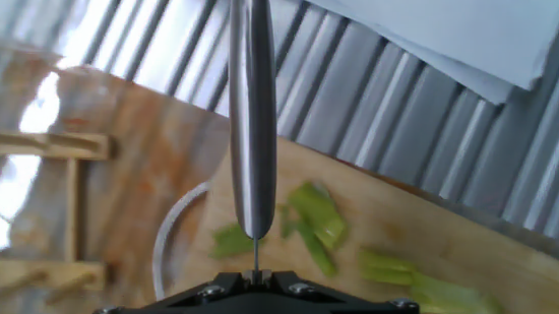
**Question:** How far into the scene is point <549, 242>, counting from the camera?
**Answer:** 16.6in

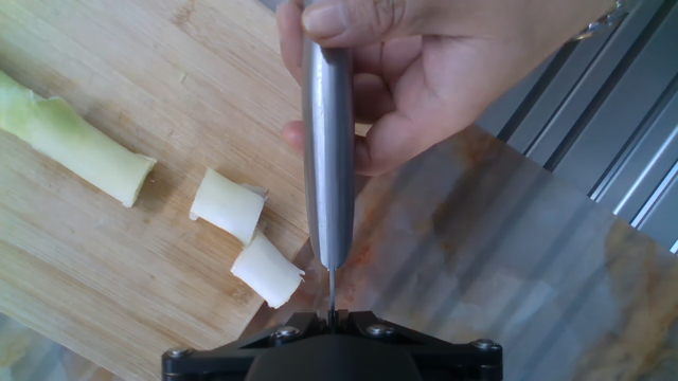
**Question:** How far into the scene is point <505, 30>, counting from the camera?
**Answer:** 5.9in

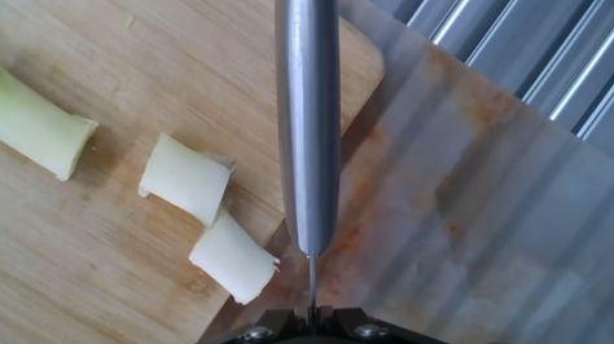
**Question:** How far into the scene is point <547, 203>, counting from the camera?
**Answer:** 13.1in

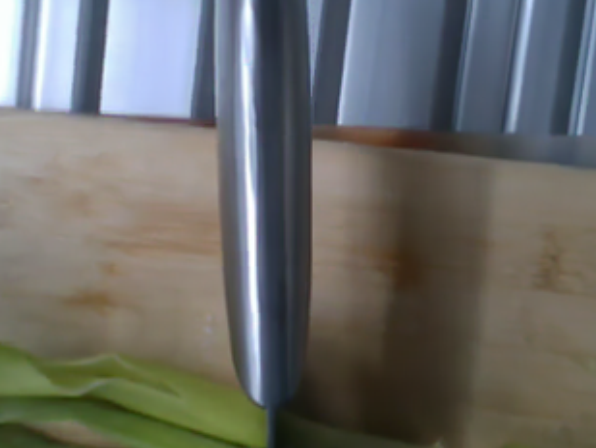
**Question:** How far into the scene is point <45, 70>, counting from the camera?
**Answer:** 11.4in

